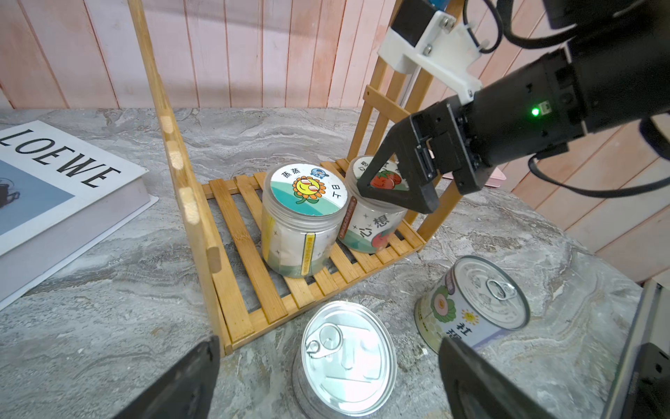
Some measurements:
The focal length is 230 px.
The span of the sunflower-lidded jar seen at (305, 195) from edge to edge is 7.1 centimetres.
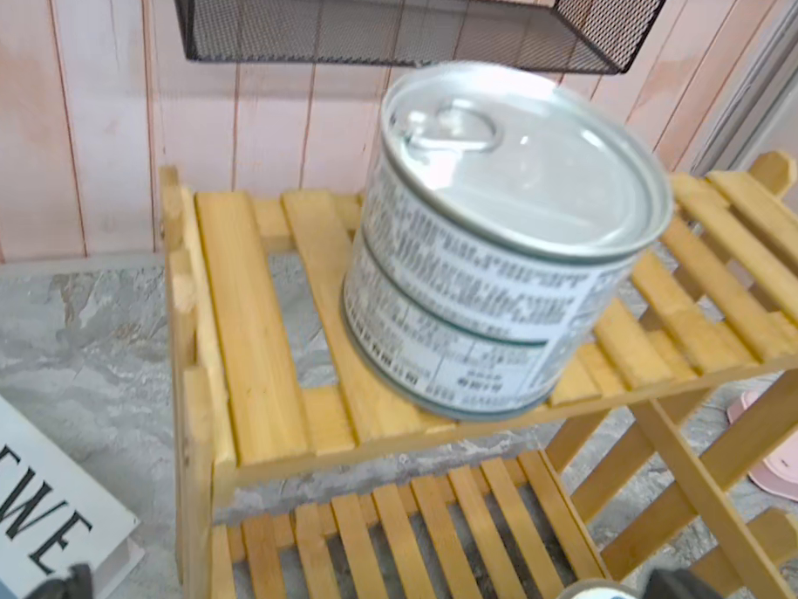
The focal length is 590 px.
The span of the white-labelled tin seen at (517, 199) from edge to edge is 6.3 centimetres.
